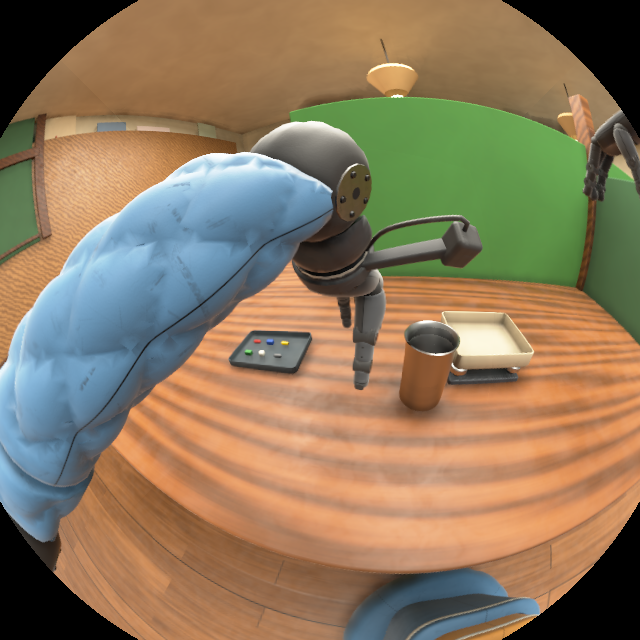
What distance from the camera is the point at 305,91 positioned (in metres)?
1.768

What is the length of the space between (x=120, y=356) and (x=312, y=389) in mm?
317

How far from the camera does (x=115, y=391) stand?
0.153ft

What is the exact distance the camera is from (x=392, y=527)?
148 mm

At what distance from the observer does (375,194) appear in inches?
23.18

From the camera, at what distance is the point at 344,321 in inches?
13.28

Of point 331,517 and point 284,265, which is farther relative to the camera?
point 331,517

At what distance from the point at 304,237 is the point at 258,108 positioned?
3.663 metres

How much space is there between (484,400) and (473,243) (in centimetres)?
28.4

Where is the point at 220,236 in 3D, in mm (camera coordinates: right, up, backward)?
(-31, 26, -61)

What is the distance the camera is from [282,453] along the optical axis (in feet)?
0.818

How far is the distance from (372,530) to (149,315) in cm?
26.0

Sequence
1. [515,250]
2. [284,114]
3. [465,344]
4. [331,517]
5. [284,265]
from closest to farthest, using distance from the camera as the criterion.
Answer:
[284,265] < [331,517] < [465,344] < [515,250] < [284,114]

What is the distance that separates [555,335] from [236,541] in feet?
4.380

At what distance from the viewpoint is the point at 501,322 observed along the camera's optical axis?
34.4 centimetres

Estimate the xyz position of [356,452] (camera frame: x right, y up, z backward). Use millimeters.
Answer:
(45, -165, -239)

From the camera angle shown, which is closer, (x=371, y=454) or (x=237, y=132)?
(x=371, y=454)

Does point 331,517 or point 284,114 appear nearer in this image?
point 331,517

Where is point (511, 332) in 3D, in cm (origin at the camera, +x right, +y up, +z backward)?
(36.1, -2.4, -30.8)

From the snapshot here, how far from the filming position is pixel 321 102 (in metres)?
2.152

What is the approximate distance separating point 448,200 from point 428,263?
222mm

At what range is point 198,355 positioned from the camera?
18.34 inches

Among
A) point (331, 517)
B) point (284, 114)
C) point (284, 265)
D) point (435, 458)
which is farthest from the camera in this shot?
point (284, 114)
